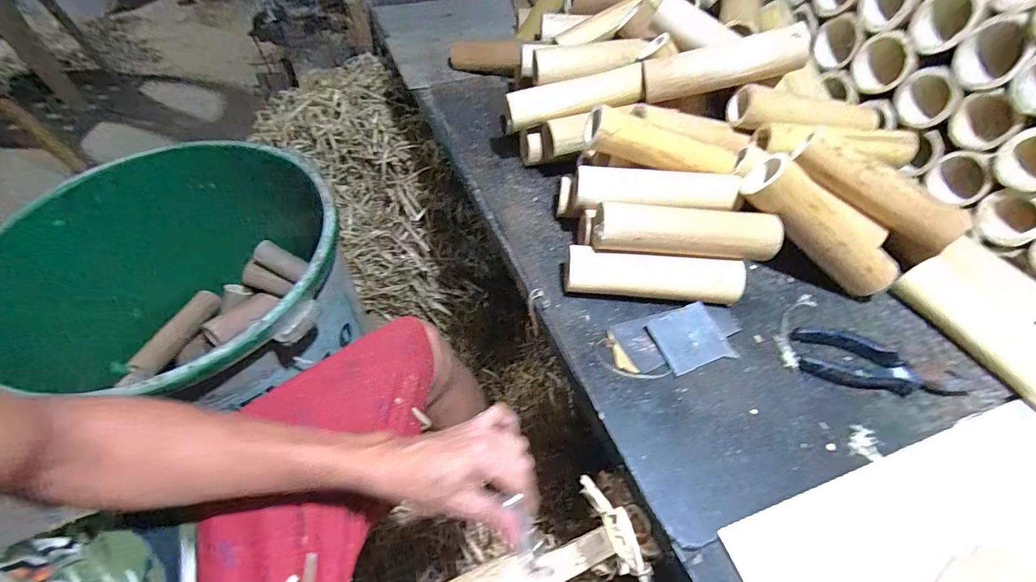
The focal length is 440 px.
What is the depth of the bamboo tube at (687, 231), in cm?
44.7
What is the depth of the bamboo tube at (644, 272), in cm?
46.2
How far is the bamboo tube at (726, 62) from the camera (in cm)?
53.0
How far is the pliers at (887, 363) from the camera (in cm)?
42.1
